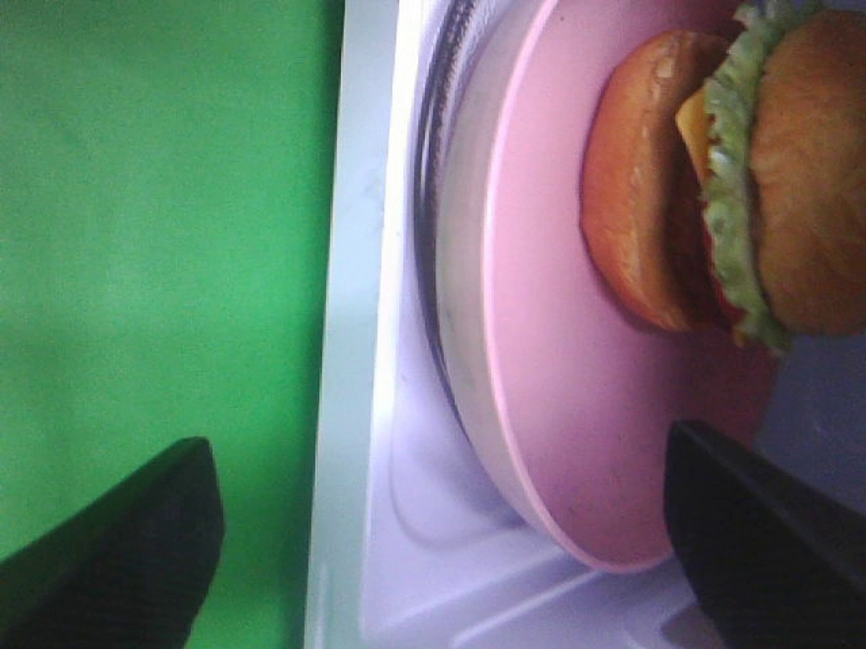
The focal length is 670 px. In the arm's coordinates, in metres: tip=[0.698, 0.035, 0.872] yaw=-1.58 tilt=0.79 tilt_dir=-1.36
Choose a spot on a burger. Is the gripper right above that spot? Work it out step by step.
Burger: at (738, 168)
Where the gripper would land: (157, 351)
Gap right in the picture ≈ 0.135 m
Gap up in the picture ≈ 0.053 m
Picture right, in the arm's axes = (cos(yaw), sin(yaw)) = (cos(-1.58), sin(-1.58)) = (-0.009, -1.000)
Picture up, in the arm's axes = (-sin(yaw), cos(yaw)) = (1.000, -0.009)
Move = gap right × picture right + gap up × picture up = 0.135 × (-0.009, -1.000) + 0.053 × (1.000, -0.009) = (0.052, -0.135) m
Target = tip + move = (0.698, 0.035) + (0.052, -0.135) = (0.750, -0.100) m
Distance to move = √(0.052² + (-0.135)²) = 0.145 m
Lined up (within 0.02 m)? 0.145 ≥ 0.02, so no
